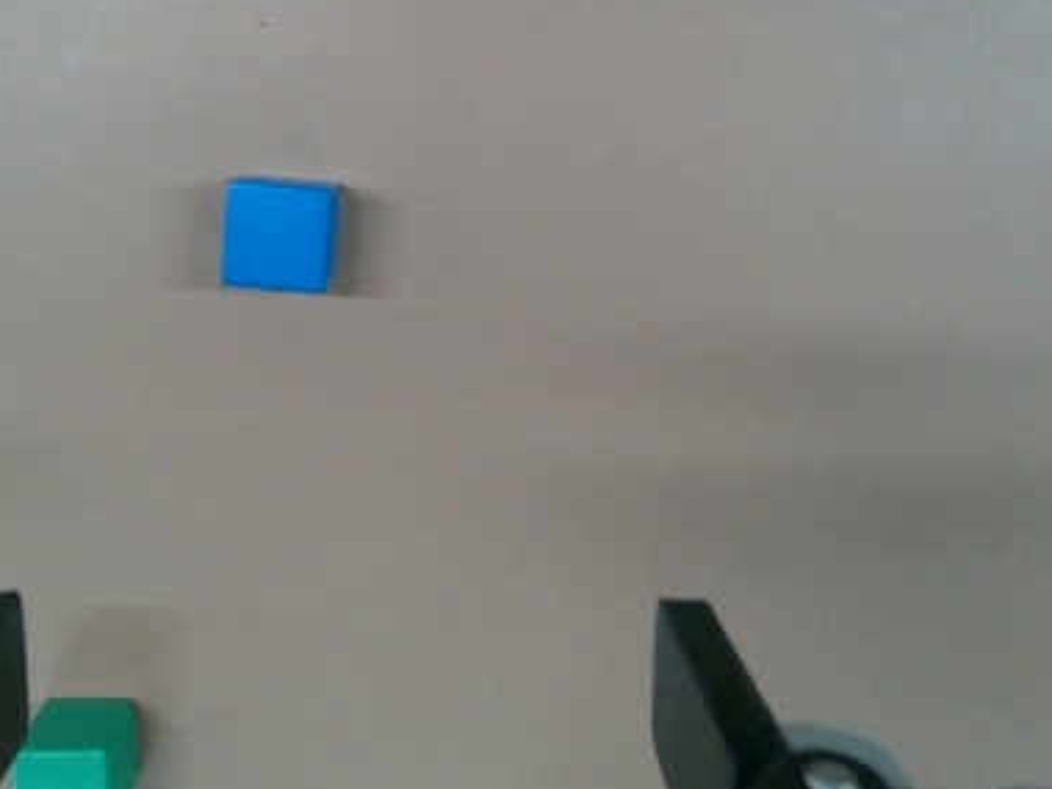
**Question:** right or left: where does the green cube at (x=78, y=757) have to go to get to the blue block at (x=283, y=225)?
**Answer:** right

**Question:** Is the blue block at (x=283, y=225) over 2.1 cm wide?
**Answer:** yes

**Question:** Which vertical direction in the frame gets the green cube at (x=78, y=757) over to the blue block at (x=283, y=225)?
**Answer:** up

